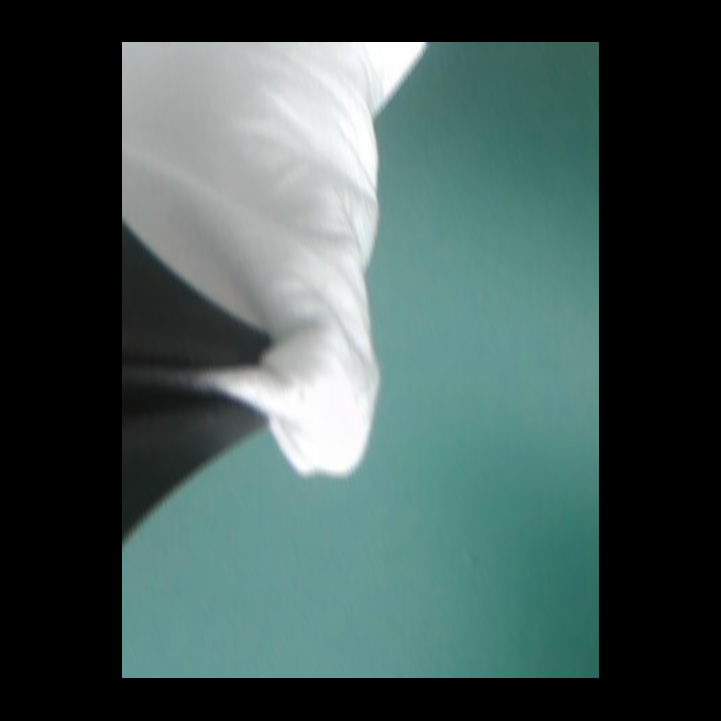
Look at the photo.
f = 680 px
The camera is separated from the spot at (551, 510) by 33.2 centimeters.
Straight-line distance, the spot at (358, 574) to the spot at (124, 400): 23.9 centimeters.
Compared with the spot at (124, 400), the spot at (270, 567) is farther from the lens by 20.7 centimeters.
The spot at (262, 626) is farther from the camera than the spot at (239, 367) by 20.4 centimeters.
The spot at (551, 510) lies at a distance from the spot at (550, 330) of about 9.1 centimeters.
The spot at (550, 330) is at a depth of 31.2 centimeters.
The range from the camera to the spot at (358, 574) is 31.6 centimeters.
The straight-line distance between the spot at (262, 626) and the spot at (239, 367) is 23.8 centimeters.
